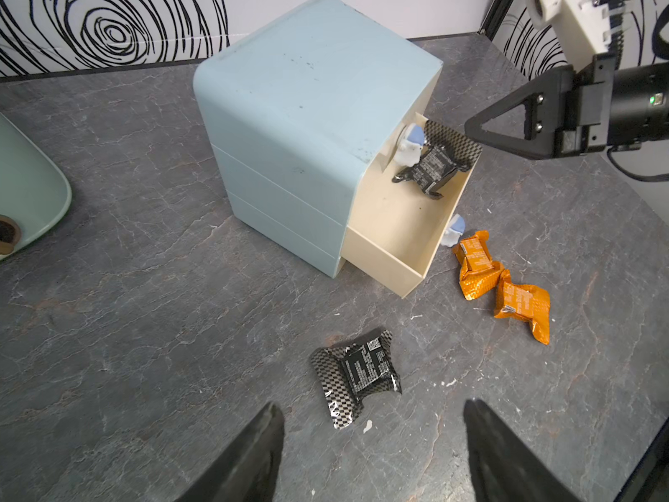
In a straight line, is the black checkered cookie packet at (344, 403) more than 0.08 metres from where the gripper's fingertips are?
Yes
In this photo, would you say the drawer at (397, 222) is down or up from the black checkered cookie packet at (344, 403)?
up
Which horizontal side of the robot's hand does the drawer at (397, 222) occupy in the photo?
right
